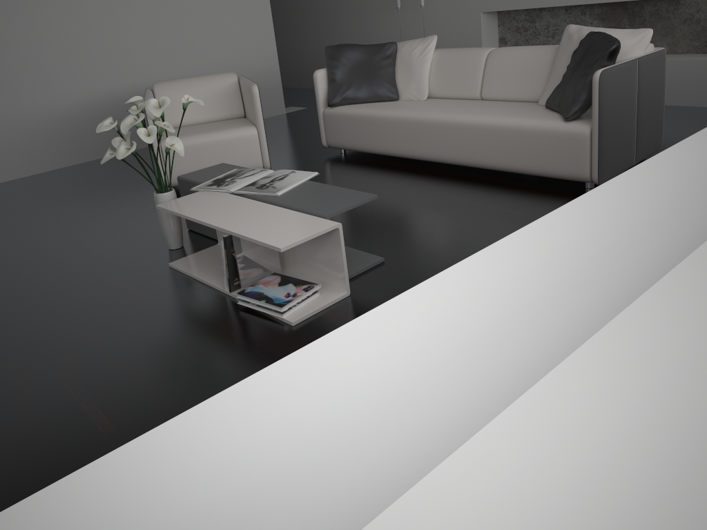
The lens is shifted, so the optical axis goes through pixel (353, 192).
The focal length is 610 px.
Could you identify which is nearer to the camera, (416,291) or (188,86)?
(416,291)

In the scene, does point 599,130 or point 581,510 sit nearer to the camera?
point 581,510

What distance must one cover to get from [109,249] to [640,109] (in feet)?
9.94

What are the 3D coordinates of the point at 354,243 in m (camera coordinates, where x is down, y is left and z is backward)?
(0.25, -0.01, -2.97)

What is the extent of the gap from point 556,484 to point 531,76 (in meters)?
3.95

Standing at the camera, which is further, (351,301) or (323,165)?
(323,165)

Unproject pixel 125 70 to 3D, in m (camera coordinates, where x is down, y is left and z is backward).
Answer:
(-1.13, 2.12, -5.64)

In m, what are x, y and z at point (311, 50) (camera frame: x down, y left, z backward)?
(-1.99, 0.59, -8.50)

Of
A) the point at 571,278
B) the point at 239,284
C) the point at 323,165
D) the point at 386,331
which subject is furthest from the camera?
the point at 323,165

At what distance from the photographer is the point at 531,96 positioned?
3951mm

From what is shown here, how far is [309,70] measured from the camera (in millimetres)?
8659

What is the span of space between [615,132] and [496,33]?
3.52m

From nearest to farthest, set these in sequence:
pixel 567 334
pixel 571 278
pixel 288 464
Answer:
1. pixel 288 464
2. pixel 567 334
3. pixel 571 278

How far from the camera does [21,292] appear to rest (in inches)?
112

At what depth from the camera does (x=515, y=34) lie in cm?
634

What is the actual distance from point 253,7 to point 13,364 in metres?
4.94

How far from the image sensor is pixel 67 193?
178 inches

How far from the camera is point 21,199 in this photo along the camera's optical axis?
4488mm

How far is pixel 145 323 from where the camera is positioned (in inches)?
94.9

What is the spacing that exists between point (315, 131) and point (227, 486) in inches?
214

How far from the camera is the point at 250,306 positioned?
2.40 meters

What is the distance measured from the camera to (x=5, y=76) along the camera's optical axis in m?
5.01

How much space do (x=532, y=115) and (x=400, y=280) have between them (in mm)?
1522
